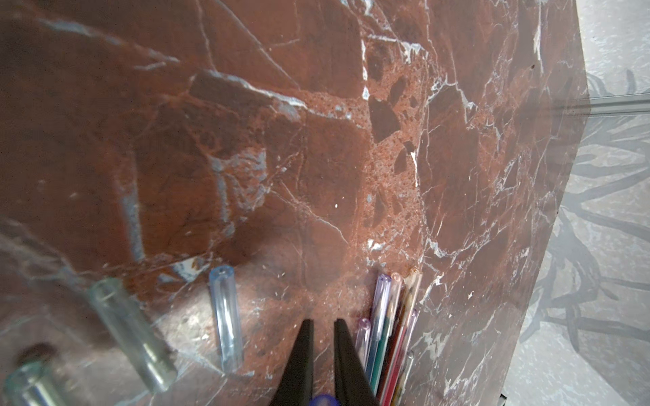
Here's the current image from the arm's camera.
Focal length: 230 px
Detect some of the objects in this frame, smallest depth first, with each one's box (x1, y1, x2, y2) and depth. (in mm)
colored gel pen: [209, 265, 243, 373], 102 mm
colored gel pen: [365, 274, 391, 381], 164 mm
colored gel pen: [370, 272, 403, 395], 171 mm
colored gel pen: [378, 268, 422, 406], 197 mm
colored gel pen: [382, 309, 419, 406], 200 mm
colored gel pen: [391, 350, 414, 406], 212 mm

